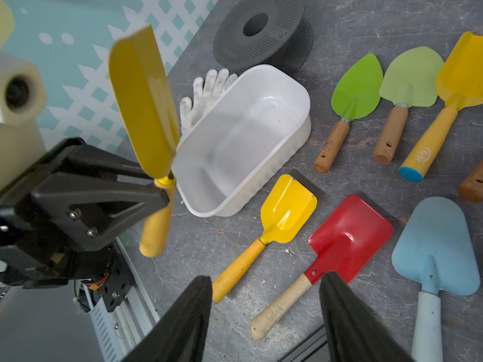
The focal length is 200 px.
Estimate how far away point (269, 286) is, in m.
0.29
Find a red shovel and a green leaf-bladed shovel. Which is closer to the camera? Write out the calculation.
Red shovel: at (355, 230), depth ≈ 26.1 cm
Green leaf-bladed shovel: at (355, 96), depth ≈ 32.4 cm
Compare the depths: 26.1 < 32.4
Answer: red shovel
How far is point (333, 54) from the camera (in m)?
0.38
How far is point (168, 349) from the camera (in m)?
0.06
